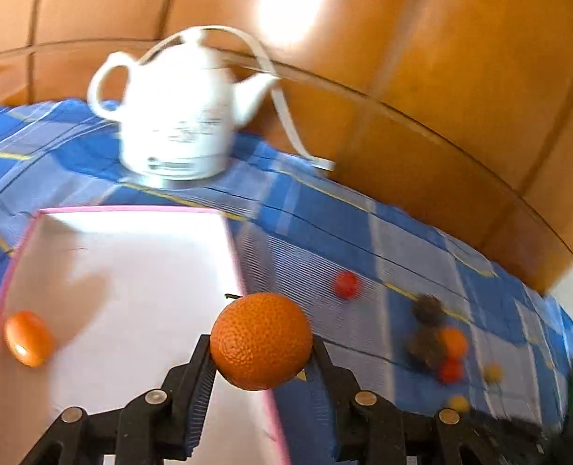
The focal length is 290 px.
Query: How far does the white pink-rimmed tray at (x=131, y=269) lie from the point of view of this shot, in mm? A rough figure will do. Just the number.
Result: 220
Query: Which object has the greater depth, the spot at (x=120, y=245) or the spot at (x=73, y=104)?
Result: spot at (x=73, y=104)
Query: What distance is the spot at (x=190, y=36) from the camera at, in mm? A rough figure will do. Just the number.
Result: 268
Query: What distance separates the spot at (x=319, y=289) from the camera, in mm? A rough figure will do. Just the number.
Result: 282
